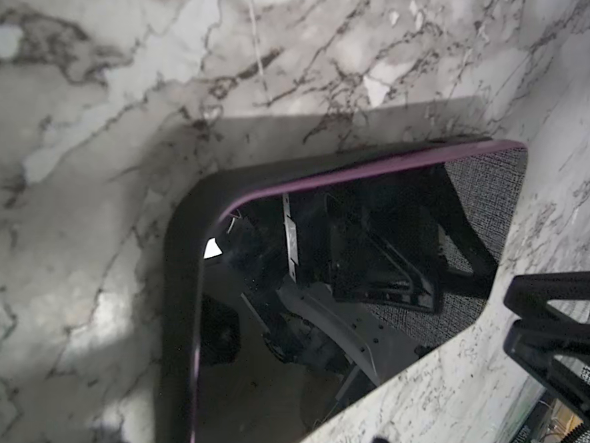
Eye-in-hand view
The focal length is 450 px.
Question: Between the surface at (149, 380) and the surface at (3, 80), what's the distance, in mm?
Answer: about 62 mm

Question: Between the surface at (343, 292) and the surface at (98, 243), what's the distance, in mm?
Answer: about 68 mm

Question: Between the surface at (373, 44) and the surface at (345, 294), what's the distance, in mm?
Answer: about 63 mm

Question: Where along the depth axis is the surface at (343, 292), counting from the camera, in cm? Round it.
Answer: about 12 cm

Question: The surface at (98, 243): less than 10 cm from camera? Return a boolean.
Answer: true

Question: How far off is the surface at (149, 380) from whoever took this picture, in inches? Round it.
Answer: about 4 in

